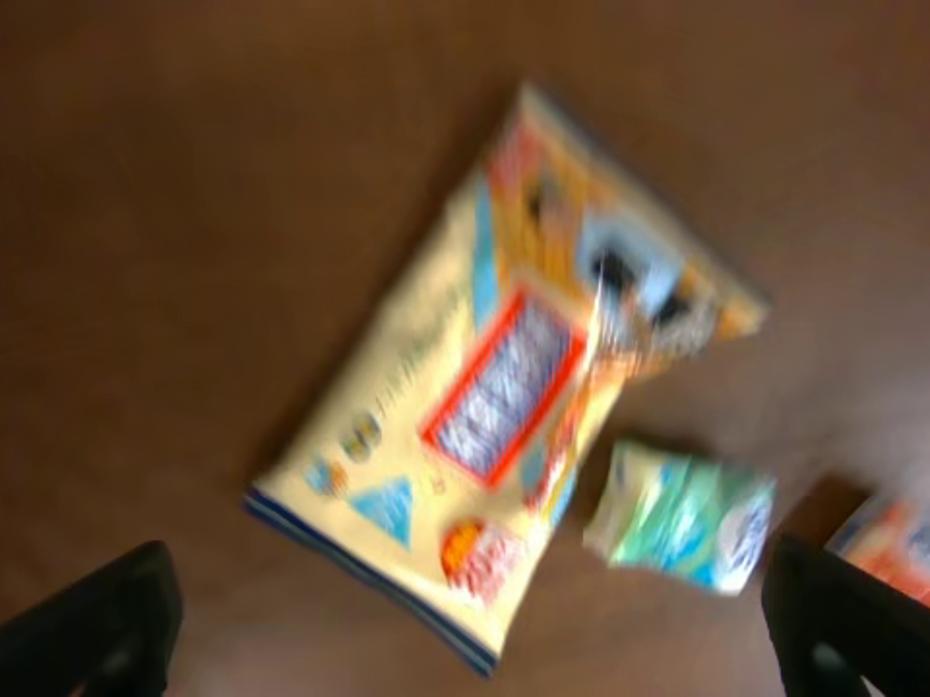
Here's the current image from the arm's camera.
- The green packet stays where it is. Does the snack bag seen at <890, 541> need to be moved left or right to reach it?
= left
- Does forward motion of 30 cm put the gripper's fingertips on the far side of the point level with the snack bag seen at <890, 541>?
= yep
